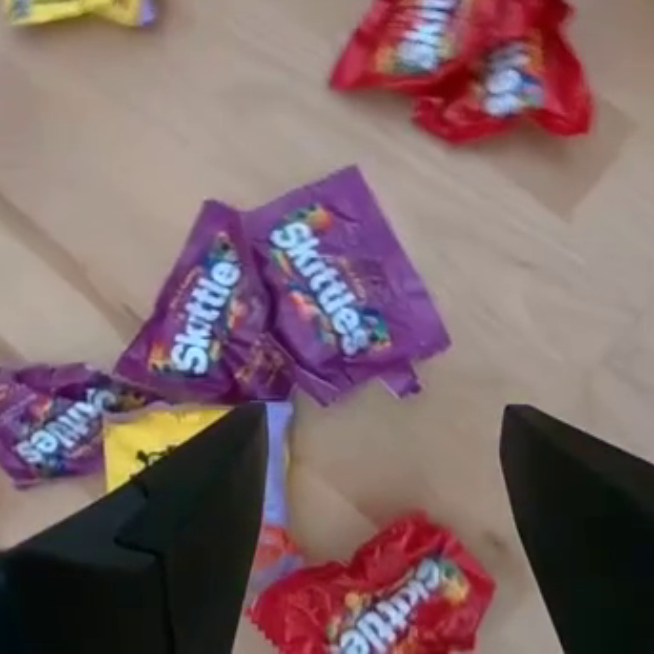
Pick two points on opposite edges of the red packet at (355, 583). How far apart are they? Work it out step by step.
Physical size ≈ 8.0 cm
Edges: (277, 583), (492, 583)
Apparent size = 492 - 277 = 215 px
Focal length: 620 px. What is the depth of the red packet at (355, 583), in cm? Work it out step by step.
Depth = focal length × physical size / apparent size = 620 × 8.0 / 215 = 23.1 cm
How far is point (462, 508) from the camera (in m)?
0.238
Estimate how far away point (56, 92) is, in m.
0.274
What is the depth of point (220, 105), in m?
0.263
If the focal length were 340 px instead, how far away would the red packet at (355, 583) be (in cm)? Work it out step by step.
Depth = focal length × physical size / apparent size = 340 × 8.0 / 215 = 12.7 cm
